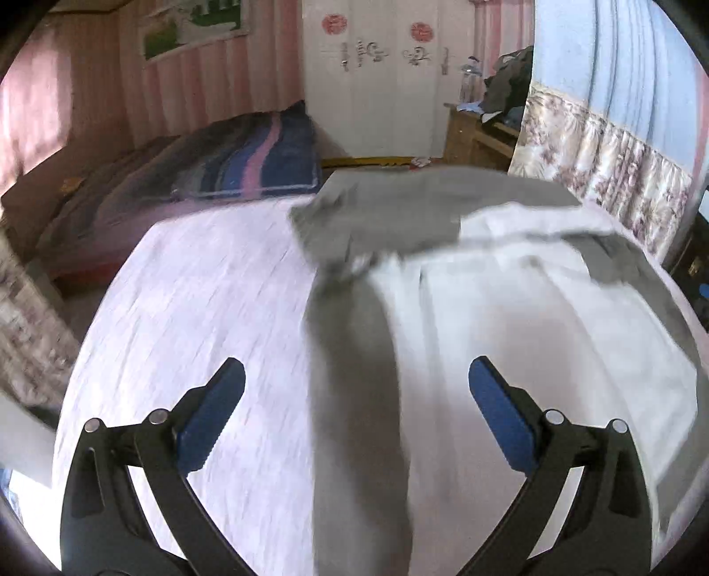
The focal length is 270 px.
Question: how far the surface at (233, 299) from the surface at (241, 378)
[A] 34.7 centimeters [B] 69.4 centimeters [C] 17.4 centimeters [D] 138.7 centimeters
Answer: C

Question: is the surface at (555, 274) more distant from the lens than the surface at (545, 477)
[A] No [B] Yes
Answer: B

Question: Estimate the distance between the camera and the surface at (239, 281).
[A] 58.2 centimeters [B] 27.4 centimeters
Answer: B

Question: Who's closer to the camera, the surface at (233, 299) or the surface at (290, 138)?
[A] the surface at (233, 299) [B] the surface at (290, 138)
Answer: A

Question: Please tell me whether the surface at (153, 387) or the surface at (241, 378) is farther from the camera.
[A] the surface at (153, 387) [B] the surface at (241, 378)
Answer: A

Question: From the surface at (153, 387), how far is the surface at (290, 138)?
[A] 155.0 centimeters [B] 265.3 centimeters
Answer: A

